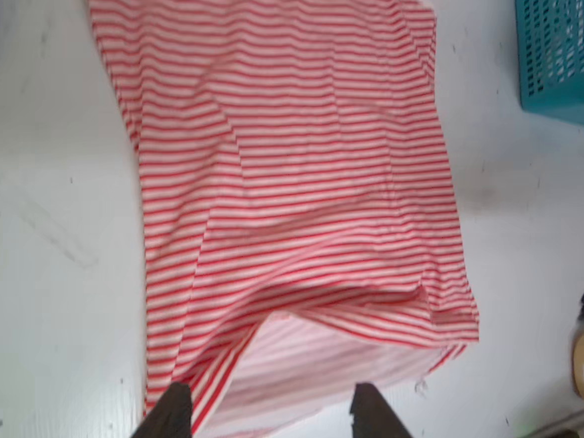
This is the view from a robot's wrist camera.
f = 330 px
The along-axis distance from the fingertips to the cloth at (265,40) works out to 31.7cm.
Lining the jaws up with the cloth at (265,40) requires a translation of 0.2cm left and 8.2cm up.
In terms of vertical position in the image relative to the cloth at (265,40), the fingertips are further down.
